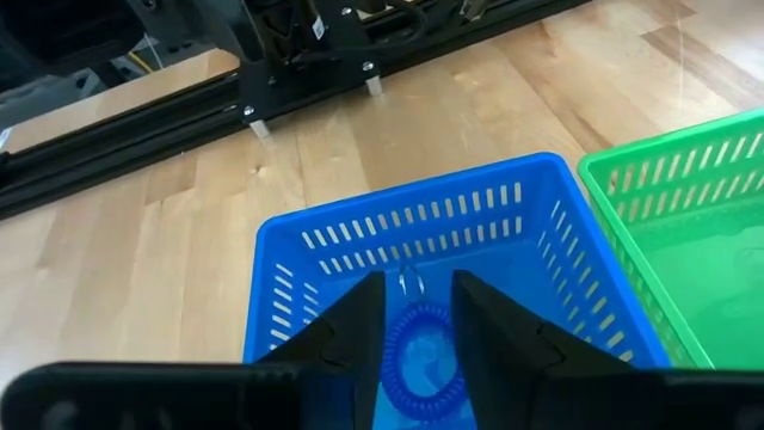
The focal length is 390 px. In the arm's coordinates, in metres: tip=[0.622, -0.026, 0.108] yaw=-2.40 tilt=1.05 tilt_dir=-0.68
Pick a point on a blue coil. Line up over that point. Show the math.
Blue coil: pixel (425, 407)
Spot straight below the gripper: (462, 386)
Error right in the image ≈ -0.017 m
Error up in the image ≈ -0.010 m
Image right, in the arm's axes = (cos(yaw), sin(yaw)) = (cos(-2.40), sin(-2.40)) = (-0.737, -0.675)
Image up, in the arm's axes = (-sin(yaw), cos(yaw)) = (0.675, -0.737)
Move = error right × image right + error up × image up = -0.017 × (-0.737, -0.675) + (-0.010) × (0.675, -0.737) = (0.006, 0.019) m
Goal = tip + move = (0.622, -0.026) + (0.006, 0.019) = (0.628, -0.007) m
Distance to move = √(0.006² + 0.019²) = 0.01992 m
Lined up before moving (within 0.02 m)? 0.01992 < 0.02, so yes
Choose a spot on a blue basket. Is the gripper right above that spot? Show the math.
Blue basket: pixel (494, 220)
Spot straight below the gripper: (462, 386)
Error right in the image ≈ 0.030 m
Error up in the image ≈ 0.076 m
Image right, in the arm's axes = (cos(yaw), sin(yaw)) = (cos(-2.40), sin(-2.40)) = (-0.737, -0.675)
Image up, in the arm's axes = (-sin(yaw), cos(yaw)) = (0.675, -0.737)
Move = error right × image right + error up × image up = 0.030 × (-0.737, -0.675) + 0.076 × (0.675, -0.737) = (0.029, -0.076) m
Goal = tip + move = (0.622, -0.026) + (0.029, -0.076) = (0.651, -0.102) m
Distance to move = √(0.029² + (-0.076)²) = 0.081 m
Lined up (within 0.02 m)? 0.081 ≥ 0.02, so no
